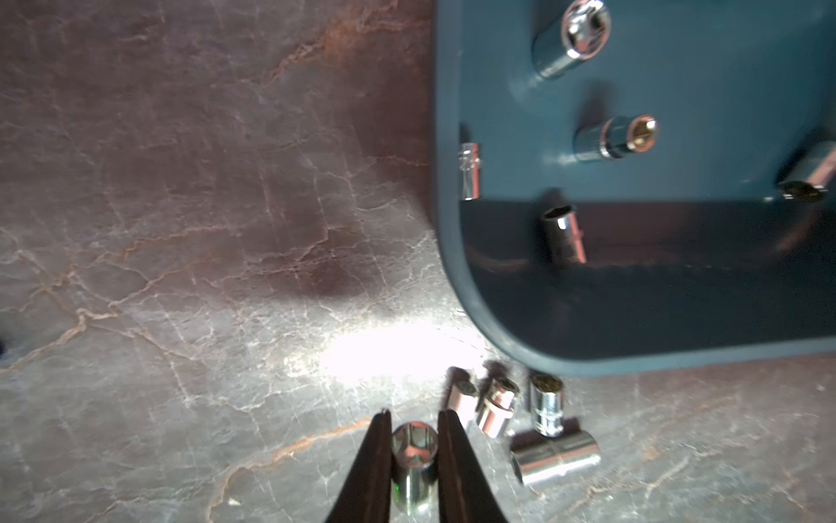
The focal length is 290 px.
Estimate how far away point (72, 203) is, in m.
0.115
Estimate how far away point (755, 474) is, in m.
0.217
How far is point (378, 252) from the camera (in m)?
0.137
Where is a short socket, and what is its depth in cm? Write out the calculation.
Location: (494, 415)
Endpoints: (483, 400), (512, 414)
Size in pixels = √((512 - 483)² + (414 - 400)²) = 32 px
Physical size ≈ 1.6 cm
Distance = focal length × physical size / size in pixels = 290 × 1.6 / 32 = 14.5 cm
